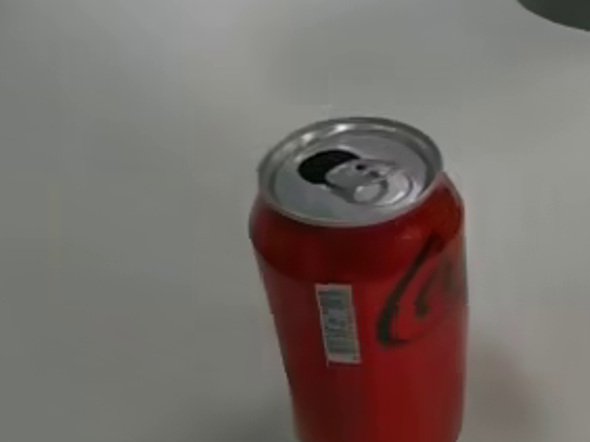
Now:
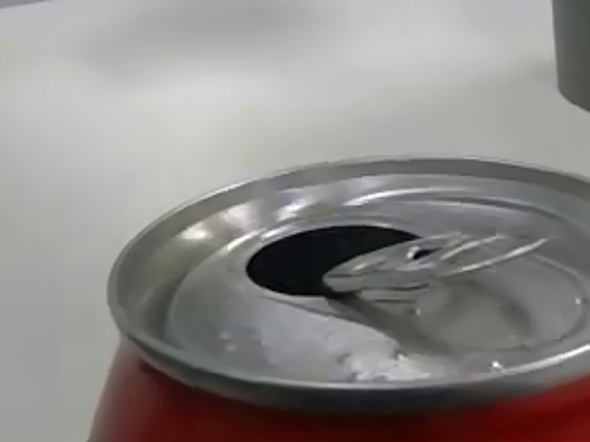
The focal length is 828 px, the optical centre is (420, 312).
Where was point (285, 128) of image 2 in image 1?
[292, 14]
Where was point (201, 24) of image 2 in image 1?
out of view
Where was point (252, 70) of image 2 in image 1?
out of view
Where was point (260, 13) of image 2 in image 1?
out of view
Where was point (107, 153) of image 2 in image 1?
[157, 30]
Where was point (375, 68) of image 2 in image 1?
out of view
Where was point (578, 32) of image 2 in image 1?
out of view
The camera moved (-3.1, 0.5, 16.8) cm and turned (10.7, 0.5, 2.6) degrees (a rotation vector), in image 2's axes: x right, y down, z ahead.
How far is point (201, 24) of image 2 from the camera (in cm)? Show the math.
Match in image 1: out of view, so can't triangulate
Depth by eye ≈ 68.3 cm
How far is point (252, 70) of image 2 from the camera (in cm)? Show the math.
Match in image 1: out of view, so can't triangulate
Depth by eye ≈ 57.4 cm
